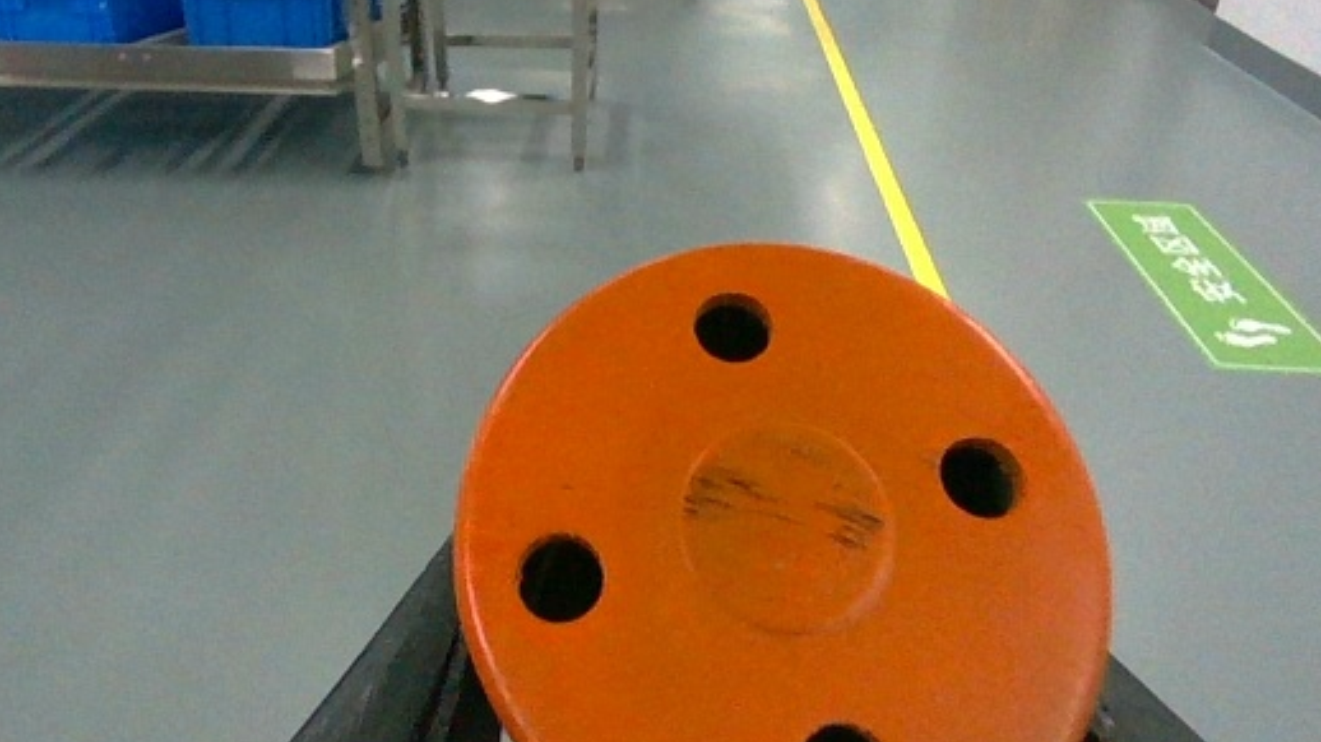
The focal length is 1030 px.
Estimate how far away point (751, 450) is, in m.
0.07
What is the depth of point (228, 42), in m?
2.38
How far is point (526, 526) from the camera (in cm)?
6.8
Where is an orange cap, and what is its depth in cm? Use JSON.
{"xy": [784, 554], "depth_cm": 6.8}
